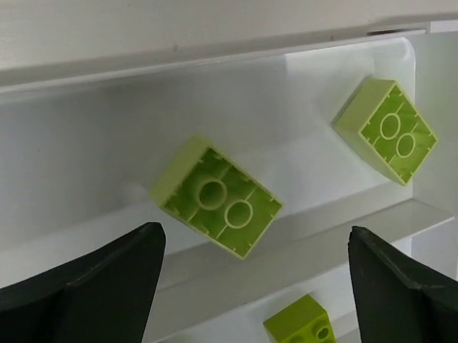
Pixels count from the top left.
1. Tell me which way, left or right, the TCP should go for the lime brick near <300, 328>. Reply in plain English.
In the photo, the lime brick near <300, 328> is found to the right of the gripper.
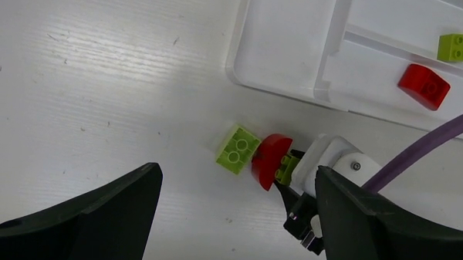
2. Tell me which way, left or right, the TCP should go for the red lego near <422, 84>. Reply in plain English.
In the photo, the red lego near <422, 84> is found to the right of the gripper.
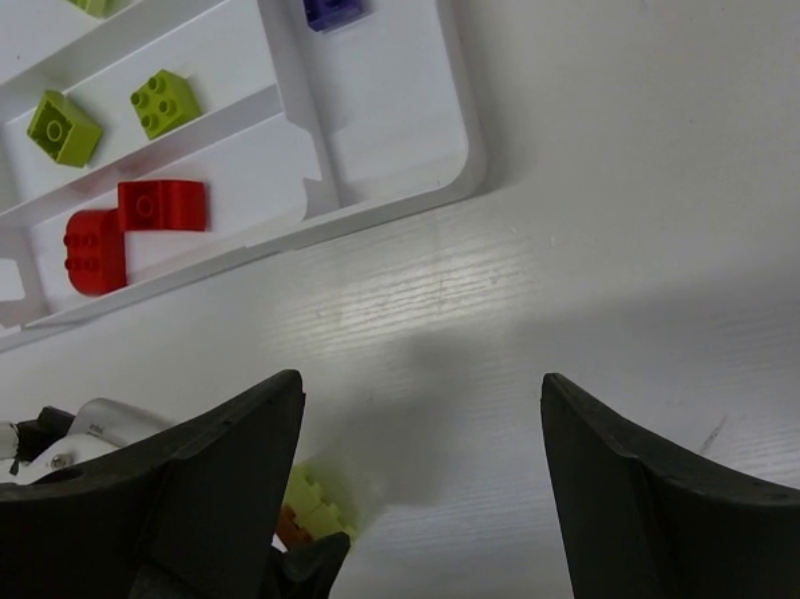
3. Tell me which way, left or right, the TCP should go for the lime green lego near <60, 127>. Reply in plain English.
In the photo, the lime green lego near <60, 127> is found to the left of the gripper.
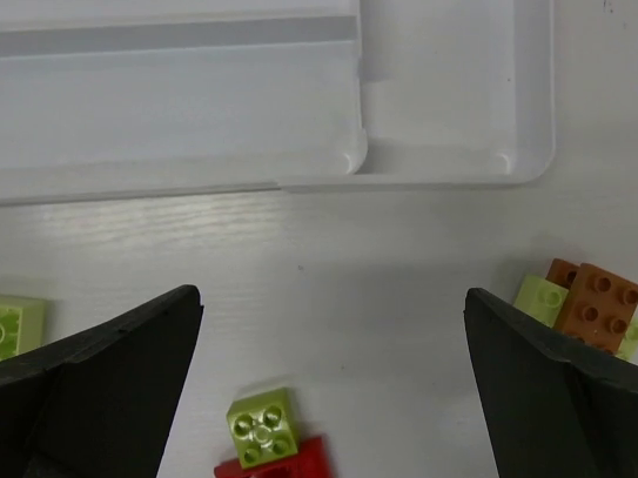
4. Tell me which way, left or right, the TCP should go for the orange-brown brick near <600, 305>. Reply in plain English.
In the photo, the orange-brown brick near <600, 305> is found to the right of the gripper.
